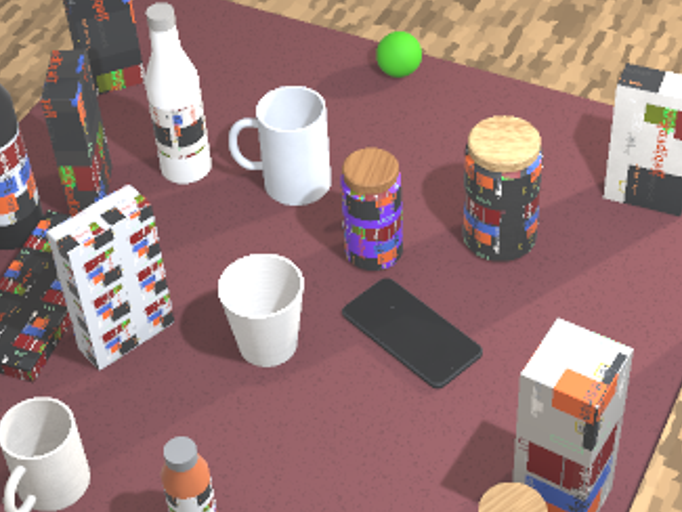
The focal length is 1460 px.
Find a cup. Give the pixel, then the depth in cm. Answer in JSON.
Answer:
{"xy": [263, 294], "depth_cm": 154.0}

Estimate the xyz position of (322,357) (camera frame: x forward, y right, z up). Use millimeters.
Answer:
(1532, -20, -107)

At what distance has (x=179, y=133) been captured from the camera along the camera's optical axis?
1.66 m

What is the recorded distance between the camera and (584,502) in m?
1.31

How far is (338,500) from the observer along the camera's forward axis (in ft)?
4.63

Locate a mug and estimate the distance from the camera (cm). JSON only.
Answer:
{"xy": [49, 473], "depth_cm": 137.4}

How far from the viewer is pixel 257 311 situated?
1.55 m

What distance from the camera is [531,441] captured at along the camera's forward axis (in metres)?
1.30

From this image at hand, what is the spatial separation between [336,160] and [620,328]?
1.321ft

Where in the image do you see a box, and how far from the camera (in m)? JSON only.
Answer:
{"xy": [99, 7], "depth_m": 1.746}

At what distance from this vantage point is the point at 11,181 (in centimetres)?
159.2

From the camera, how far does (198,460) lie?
1333 millimetres

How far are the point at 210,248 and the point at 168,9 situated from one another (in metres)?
0.27

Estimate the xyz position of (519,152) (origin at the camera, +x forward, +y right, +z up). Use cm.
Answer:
(151.2, 18.4, 10.7)

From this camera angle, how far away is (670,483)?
2.44 meters
